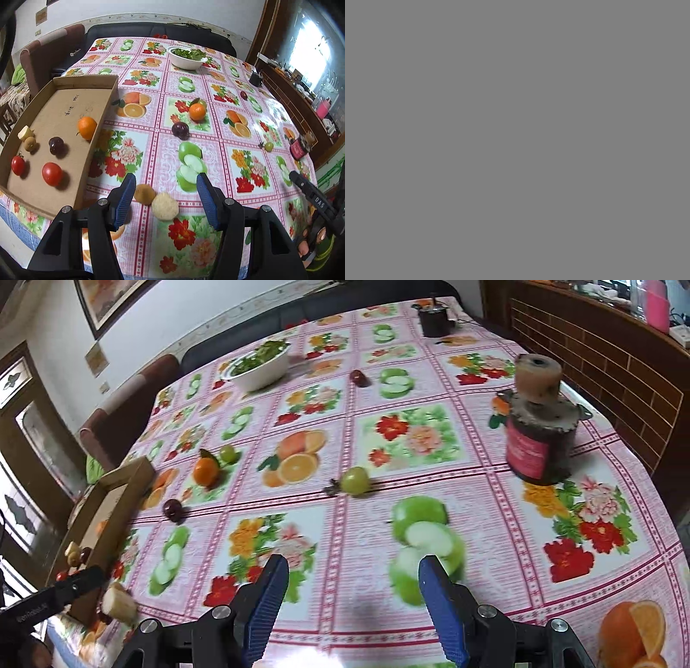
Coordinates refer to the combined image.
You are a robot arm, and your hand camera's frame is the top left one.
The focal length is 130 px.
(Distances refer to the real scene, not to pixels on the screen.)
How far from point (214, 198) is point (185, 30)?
1663 millimetres

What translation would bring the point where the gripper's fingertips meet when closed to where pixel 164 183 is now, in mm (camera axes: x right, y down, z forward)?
(-1, 23, 46)

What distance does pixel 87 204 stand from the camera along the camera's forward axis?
13.7 centimetres

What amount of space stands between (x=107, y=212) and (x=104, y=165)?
4.80 inches

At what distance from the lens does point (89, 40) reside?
1019 millimetres

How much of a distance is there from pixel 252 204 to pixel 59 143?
0.32 m

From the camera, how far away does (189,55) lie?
1.294ft

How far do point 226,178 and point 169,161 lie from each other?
98 mm

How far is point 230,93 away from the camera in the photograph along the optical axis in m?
0.37

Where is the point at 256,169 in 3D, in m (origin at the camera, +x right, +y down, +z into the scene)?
(0.175, 0.055, 0.211)

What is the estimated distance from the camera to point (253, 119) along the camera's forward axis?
31.1 cm

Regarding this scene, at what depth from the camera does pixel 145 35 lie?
3.592 ft

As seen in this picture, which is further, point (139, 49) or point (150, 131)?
point (139, 49)

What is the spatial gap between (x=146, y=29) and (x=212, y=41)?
77.3 cm

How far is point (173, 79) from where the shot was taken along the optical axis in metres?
0.35

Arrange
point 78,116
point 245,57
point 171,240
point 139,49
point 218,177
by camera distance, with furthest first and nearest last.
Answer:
point 245,57 → point 139,49 → point 78,116 → point 218,177 → point 171,240

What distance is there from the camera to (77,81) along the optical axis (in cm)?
25.6

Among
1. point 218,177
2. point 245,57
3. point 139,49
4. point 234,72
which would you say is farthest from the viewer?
point 245,57

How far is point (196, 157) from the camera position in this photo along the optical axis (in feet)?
0.69

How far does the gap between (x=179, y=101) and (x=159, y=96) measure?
0.161 feet

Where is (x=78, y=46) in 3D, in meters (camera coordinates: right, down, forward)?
(-1.081, -1.160, 1.043)

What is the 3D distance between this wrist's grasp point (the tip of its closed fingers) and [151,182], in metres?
0.05

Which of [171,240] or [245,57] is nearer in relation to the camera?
[171,240]

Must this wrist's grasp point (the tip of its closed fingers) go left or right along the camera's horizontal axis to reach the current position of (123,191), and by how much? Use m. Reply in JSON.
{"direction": "left", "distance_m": 0.030}

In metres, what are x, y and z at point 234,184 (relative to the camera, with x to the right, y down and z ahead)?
(0.110, 0.070, 0.187)

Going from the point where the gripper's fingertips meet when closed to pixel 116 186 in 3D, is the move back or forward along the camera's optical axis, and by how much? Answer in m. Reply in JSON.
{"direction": "forward", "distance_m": 0.031}

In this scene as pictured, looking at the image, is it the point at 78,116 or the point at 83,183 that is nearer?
the point at 83,183
